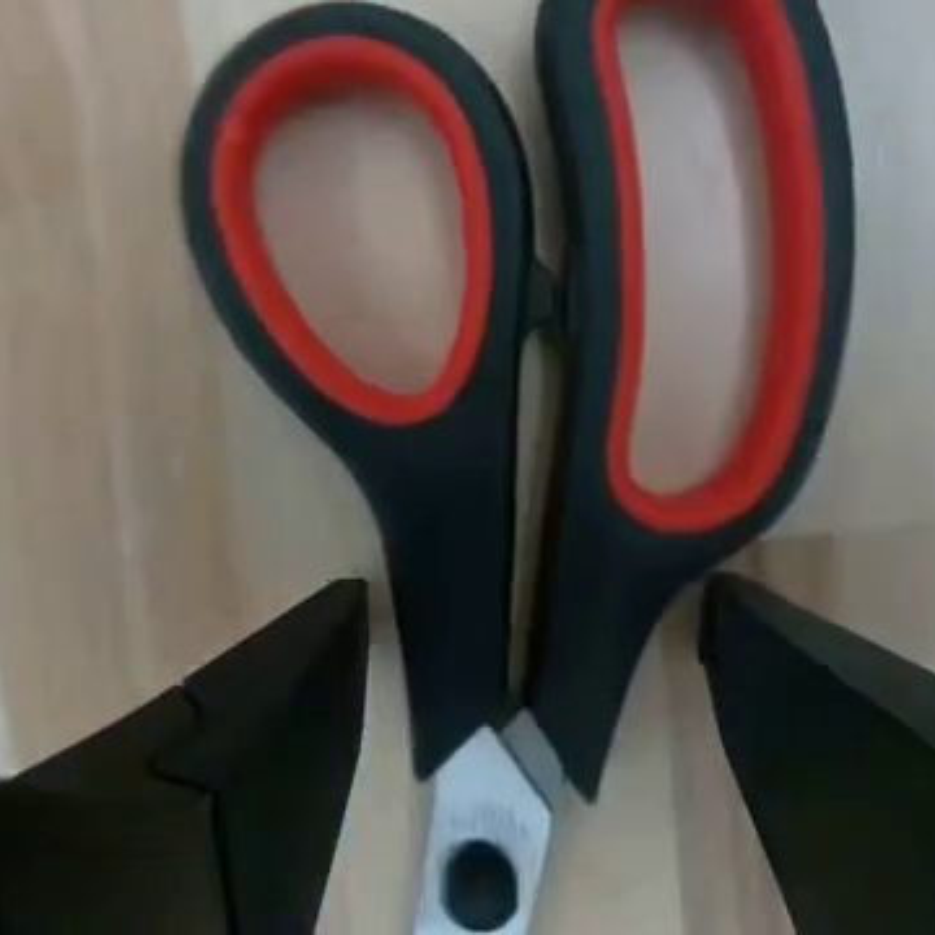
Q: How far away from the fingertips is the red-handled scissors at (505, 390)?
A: 31 mm
